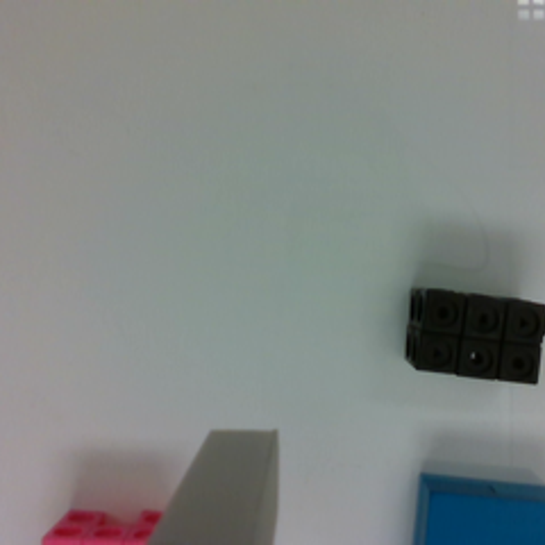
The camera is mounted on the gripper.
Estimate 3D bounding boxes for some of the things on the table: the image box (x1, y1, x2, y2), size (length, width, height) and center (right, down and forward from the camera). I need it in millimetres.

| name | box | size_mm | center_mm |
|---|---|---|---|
| pink plastic block | [59, 509, 107, 527] | [21, 5, 16] | [-97, 127, 372] |

